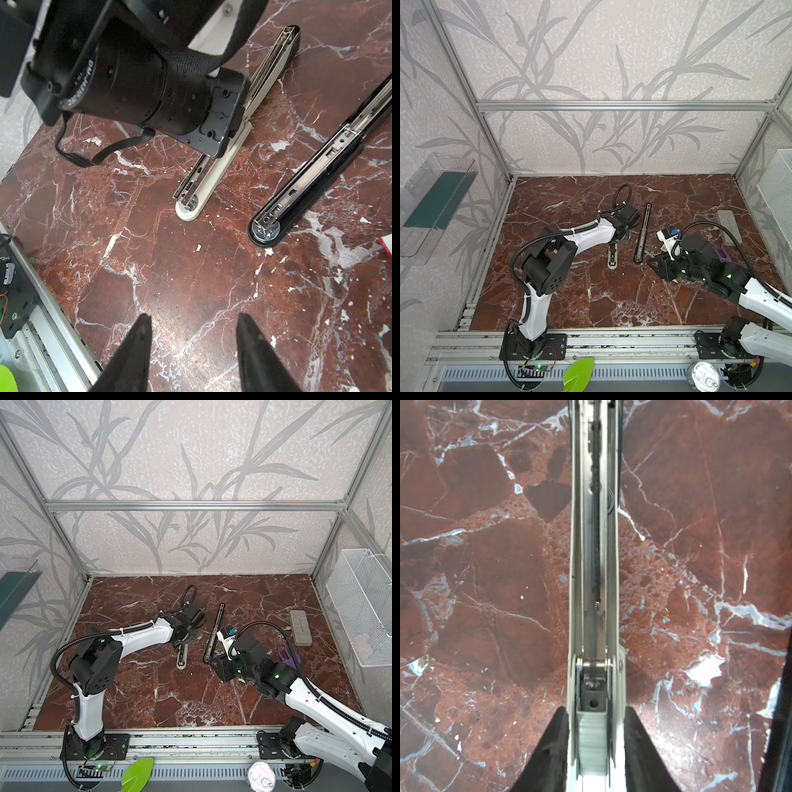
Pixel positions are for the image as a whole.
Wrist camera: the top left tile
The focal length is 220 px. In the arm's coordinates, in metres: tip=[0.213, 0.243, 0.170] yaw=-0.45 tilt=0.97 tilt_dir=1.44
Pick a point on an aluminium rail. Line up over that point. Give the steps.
Aluminium rail: pixel (48, 305)
Where the gripper would land: (252, 312)
Offset right in the picture: about -0.305 m
Offset up in the picture: about 0.007 m
Picture right, in the arm's axes = (cos(yaw), sin(yaw)) = (cos(-0.45), sin(-0.45)) = (0.900, -0.435)
Picture up, in the arm's axes = (-sin(yaw), cos(yaw)) = (0.435, 0.900)
Move = offset right * picture right + offset up * picture up = -0.305 * (0.900, -0.435) + 0.007 * (0.435, 0.900) = (-0.271, 0.139) m
Target = tip + move = (0.213, 0.243) + (-0.271, 0.139) = (-0.058, 0.382) m
Length of the move = sqrt((-0.271)^2 + 0.139^2) = 0.305 m
Lined up to begin with (within 0.02 m)? 0.305 >= 0.02, so no
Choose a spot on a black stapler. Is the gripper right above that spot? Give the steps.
Black stapler: pixel (354, 135)
Where the gripper would land: (252, 312)
Offset right in the picture: about 0.125 m
Offset up in the picture: about 0.153 m
Picture right, in the arm's axes = (cos(yaw), sin(yaw)) = (cos(-0.45), sin(-0.45)) = (0.900, -0.435)
Picture up, in the arm's axes = (-sin(yaw), cos(yaw)) = (0.435, 0.900)
Move = offset right * picture right + offset up * picture up = 0.125 * (0.900, -0.435) + 0.153 * (0.435, 0.900) = (0.179, 0.083) m
Target = tip + move = (0.213, 0.243) + (0.179, 0.083) = (0.392, 0.326) m
Length of the move = sqrt(0.179^2 + 0.083^2) = 0.197 m
Lined up (within 0.02 m)? 0.197 >= 0.02, so no
